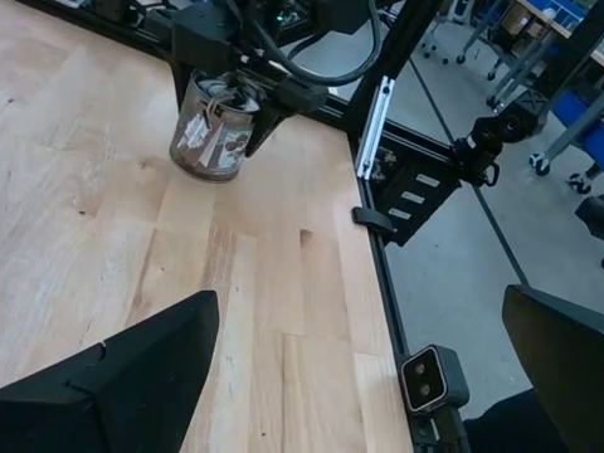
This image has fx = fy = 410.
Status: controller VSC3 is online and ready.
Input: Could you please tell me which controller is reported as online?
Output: VSC3
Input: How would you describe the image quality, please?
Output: The scene is adequately lit, but the image looks a little soft and lacks fine detail.
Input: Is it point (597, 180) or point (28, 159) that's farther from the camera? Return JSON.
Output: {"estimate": "point (597, 180)"}
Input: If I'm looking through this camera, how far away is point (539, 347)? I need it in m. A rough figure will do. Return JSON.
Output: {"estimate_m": 0.09}
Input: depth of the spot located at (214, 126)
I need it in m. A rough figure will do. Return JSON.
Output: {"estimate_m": 0.39}
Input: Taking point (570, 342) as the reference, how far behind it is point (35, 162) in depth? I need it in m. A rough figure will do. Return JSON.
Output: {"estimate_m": 0.27}
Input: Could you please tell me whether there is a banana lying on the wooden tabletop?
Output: No, there is no banana on the tabletop.
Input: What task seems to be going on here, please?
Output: A robot handling a metallic-looking can
